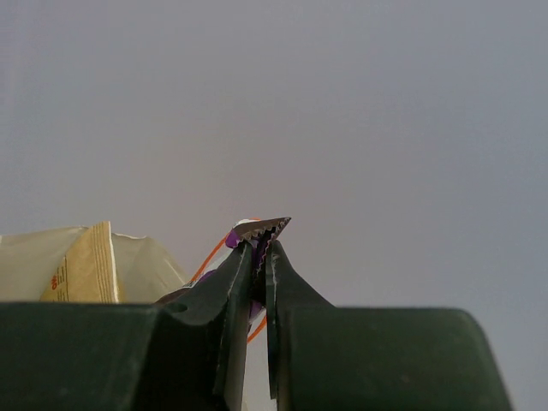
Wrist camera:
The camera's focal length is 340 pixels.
Going by depth from the camera, is the surface at (315, 313) the nearer one relative to the surface at (112, 105)?
a. No b. Yes
b. Yes
Going by depth from the camera, is the surface at (225, 15) the nearer one relative to the surface at (101, 125)?
a. No b. Yes
b. Yes
Going by depth from the camera, is the surface at (479, 100) the nearer one relative to the surface at (94, 128)?
a. Yes b. No
a. Yes
Depth of the surface at (366, 71) from the viewer?
a. 14.9 cm b. 29.0 cm
b. 29.0 cm
Give the 3D distance separating the surface at (479, 100) and the surface at (315, 313).
a. 19.6 cm b. 12.2 cm c. 50.7 cm d. 31.5 cm
d. 31.5 cm
